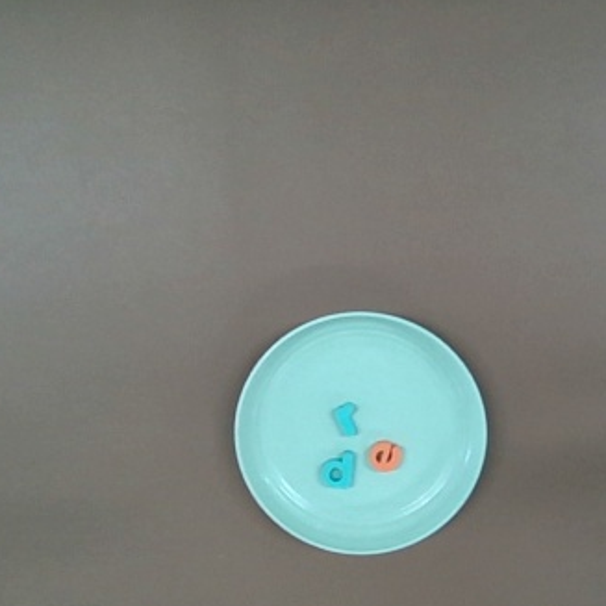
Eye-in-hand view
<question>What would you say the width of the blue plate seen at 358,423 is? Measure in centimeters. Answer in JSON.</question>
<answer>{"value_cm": 20}</answer>
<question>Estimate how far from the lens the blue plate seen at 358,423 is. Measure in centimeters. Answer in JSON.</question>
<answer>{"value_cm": 58}</answer>
